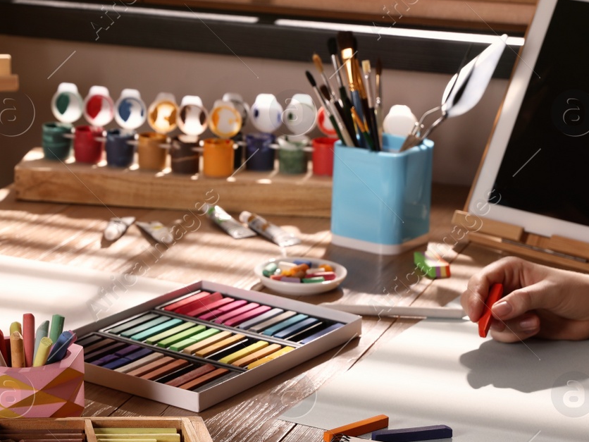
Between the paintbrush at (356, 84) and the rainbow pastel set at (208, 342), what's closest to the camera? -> The closer one is the rainbow pastel set.
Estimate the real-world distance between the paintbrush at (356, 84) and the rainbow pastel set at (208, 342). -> approx 0.391 metres
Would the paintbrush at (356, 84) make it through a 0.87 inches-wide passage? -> yes
